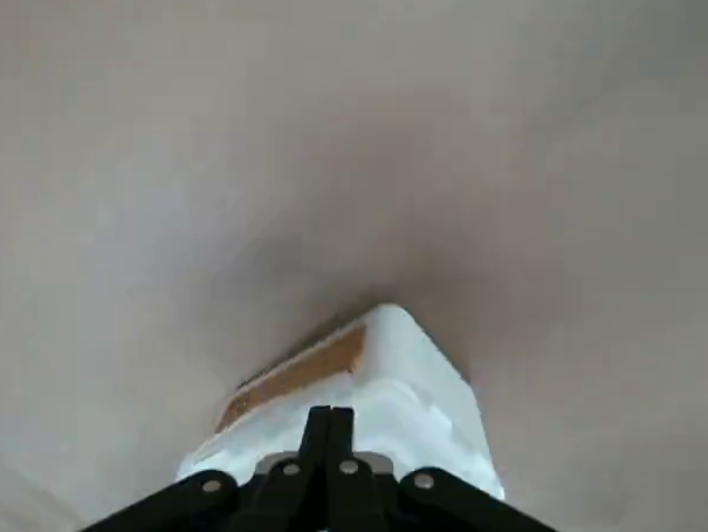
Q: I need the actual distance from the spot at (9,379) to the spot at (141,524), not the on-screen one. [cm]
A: 49.5
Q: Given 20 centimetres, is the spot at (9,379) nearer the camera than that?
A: No.
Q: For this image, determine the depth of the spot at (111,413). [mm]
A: 473
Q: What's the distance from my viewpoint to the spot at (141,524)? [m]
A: 0.090
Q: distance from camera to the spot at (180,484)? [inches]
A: 4.1
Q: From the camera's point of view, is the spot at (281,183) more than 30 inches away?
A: No.
